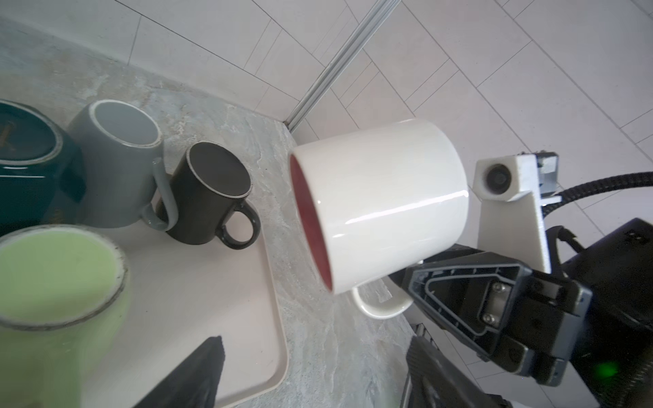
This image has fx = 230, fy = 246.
### In a re-render with exponential distance fog, which would show weaker contrast, the black mug located at (x=212, y=180) or the green mug located at (x=64, y=272)?
the black mug

### When the green mug located at (x=64, y=272) is pulled away from the black mug located at (x=212, y=180), which side of the green mug located at (x=64, y=272) goes last, left or right?
right

### If the robot was trying to centre the green mug located at (x=64, y=272), did its aim overshoot to the right?
yes

### Starting from the centre of the picture, which direction leads away from the black mug located at (x=212, y=180), left or right?
right

### Pulled directly away from the camera, would the white mug located at (x=379, y=183) lead the way ahead of the black mug located at (x=212, y=180)?
no

